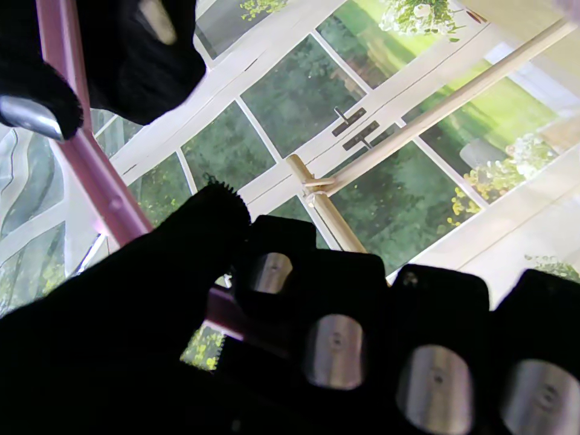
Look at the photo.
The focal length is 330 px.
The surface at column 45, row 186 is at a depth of 85 centimetres.
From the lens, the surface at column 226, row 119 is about 71 centimetres away.
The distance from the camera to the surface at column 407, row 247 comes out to 49 centimetres.
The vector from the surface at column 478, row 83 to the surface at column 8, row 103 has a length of 34 centimetres.
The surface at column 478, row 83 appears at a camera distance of 30 centimetres.
